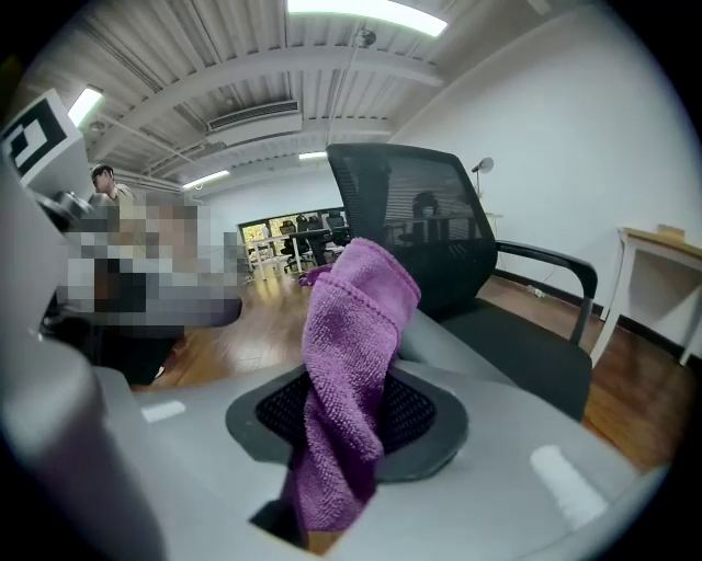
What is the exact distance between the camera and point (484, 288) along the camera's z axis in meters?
1.452

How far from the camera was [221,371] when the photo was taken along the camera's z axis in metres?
0.845

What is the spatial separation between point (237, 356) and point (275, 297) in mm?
1091

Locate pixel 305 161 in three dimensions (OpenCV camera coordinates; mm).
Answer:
(-1086, -3047, 3768)

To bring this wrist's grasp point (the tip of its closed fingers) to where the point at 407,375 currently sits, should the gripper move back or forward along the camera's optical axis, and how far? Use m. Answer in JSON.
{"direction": "back", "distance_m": 0.037}

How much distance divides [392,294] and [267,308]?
75.78 inches

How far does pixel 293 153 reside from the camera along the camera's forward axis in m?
3.718

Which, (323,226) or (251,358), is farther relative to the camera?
(323,226)

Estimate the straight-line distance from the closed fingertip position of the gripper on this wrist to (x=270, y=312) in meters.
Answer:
1.745

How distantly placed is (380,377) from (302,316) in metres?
1.515

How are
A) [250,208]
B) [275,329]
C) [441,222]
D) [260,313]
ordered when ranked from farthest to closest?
[250,208] > [260,313] > [275,329] > [441,222]

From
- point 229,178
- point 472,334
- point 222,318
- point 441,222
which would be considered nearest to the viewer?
point 222,318

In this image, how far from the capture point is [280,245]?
459.2 centimetres

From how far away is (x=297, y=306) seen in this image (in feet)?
5.583

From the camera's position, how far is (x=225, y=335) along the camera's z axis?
1.258m

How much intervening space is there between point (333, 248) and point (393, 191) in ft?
14.215

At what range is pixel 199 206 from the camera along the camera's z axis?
3465 millimetres

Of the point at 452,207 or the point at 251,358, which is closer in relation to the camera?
the point at 452,207

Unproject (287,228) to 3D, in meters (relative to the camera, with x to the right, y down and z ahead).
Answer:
(-1.615, -1.347, 4.302)

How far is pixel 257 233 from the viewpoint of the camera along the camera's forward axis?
4.426m

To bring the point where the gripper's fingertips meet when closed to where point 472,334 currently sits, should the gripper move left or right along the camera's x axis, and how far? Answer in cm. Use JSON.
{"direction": "right", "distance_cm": 32.6}

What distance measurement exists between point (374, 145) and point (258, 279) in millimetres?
3222

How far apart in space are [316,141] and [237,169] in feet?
7.336

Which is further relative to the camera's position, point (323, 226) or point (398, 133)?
point (323, 226)

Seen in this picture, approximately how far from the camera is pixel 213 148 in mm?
2152

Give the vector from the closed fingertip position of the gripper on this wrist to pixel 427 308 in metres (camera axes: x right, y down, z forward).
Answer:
(0.231, 0.033, 0.325)

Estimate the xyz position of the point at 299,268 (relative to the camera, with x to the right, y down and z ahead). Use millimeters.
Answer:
(-882, -161, 3045)
